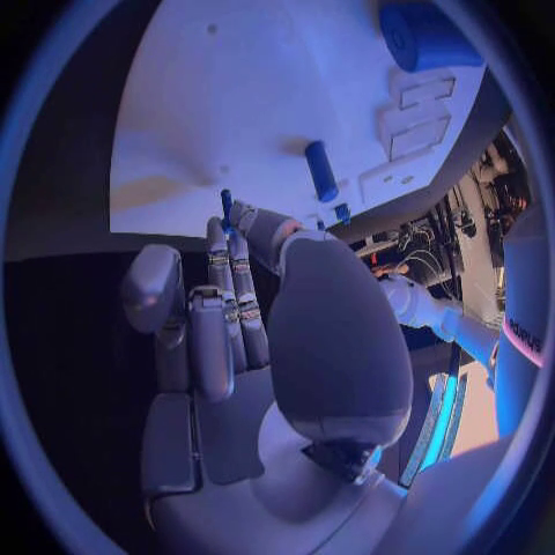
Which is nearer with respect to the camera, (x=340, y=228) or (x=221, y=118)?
(x=221, y=118)

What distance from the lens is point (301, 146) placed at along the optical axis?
114 mm

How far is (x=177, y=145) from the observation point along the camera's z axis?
0.250ft

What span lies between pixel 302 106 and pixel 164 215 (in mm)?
153

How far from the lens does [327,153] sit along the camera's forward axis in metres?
0.128

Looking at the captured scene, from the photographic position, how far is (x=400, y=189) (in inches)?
8.43

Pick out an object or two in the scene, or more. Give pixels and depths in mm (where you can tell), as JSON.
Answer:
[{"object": "thin blue pin", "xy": [226, 207]}, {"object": "short peg", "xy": [320, 170], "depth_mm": 99}]

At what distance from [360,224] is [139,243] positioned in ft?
1.670

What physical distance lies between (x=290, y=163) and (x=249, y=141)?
4.9 cm

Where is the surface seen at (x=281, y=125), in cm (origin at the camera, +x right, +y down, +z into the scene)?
(0.6, -8.8, 9.2)

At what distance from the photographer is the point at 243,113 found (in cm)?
7.6

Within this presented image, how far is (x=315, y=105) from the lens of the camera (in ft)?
0.263

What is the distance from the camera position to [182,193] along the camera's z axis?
0.120 m

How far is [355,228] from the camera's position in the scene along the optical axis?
1.421 ft

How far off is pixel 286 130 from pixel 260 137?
0.065 feet

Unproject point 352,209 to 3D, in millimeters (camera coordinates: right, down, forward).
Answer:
(155, -106, 273)

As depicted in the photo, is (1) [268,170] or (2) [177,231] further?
(2) [177,231]

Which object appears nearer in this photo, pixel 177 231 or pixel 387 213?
pixel 177 231
